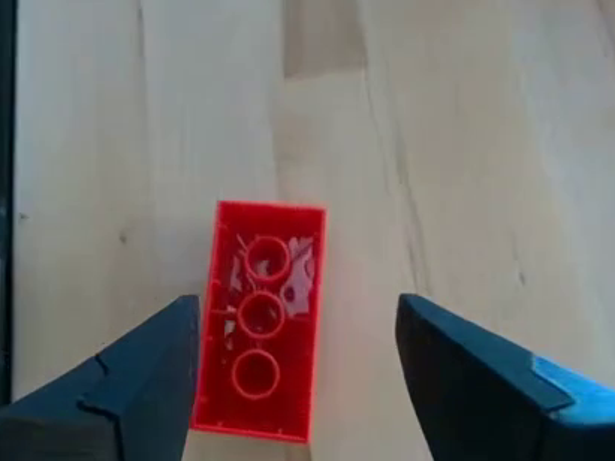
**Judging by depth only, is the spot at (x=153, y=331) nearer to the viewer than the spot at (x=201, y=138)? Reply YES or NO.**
YES.

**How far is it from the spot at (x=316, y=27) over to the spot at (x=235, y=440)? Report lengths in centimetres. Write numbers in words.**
Fifteen centimetres.

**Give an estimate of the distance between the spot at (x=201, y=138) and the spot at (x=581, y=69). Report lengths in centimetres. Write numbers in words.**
Thirteen centimetres.

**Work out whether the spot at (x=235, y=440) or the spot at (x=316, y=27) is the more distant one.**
The spot at (x=316, y=27).

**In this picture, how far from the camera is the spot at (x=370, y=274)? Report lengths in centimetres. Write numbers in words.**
Sixteen centimetres.

